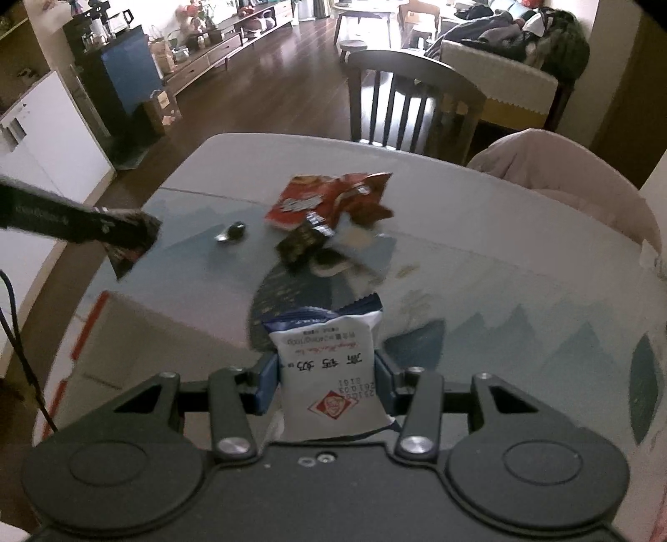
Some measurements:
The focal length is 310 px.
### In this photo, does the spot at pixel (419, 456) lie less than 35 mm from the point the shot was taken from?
no

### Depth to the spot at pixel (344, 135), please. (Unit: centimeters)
Estimated at 175.4 cm.

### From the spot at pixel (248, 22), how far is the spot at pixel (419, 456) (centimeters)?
The distance is about 381.7 cm.

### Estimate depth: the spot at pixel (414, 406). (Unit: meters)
Around 0.074 m.

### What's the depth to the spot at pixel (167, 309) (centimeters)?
That's 39.7 cm.

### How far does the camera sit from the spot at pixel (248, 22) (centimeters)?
Looks like 240.6 cm.

